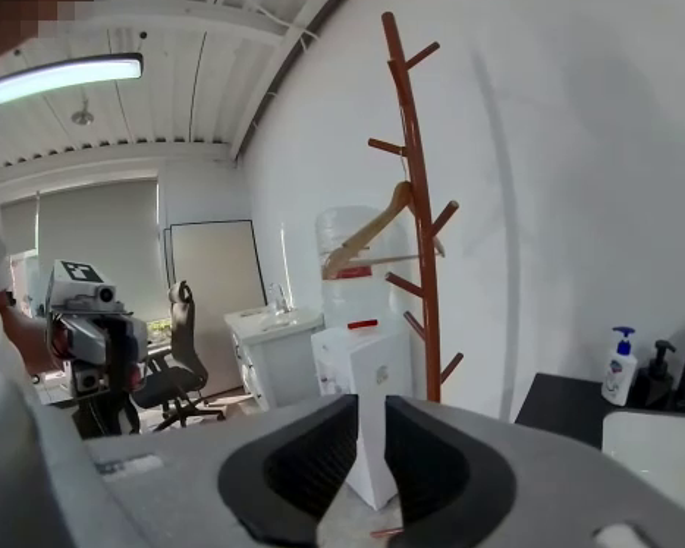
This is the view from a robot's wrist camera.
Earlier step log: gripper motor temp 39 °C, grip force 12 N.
How far away does point column 377, row 459 sit from the point where this was shot? (in mm) -> Its depth is about 688 mm.
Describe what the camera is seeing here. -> A black gripper points into a white-walled room with a wooden stand holding hangers, a water dispenser, an office chair and pump bottles off to the right.
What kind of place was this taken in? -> It's an indoor room with white walls, like an office or lab.
Estimate depth: point column 209, row 286. (in mm) -> Maybe 2211 mm.
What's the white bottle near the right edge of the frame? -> pump bottle with a blue top
camera to the coat rack located at column 418, row 200 distance pls
(in mm) -> I'd estimate 394 mm.
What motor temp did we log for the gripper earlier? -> The gripper motor was logged at 39 °C.
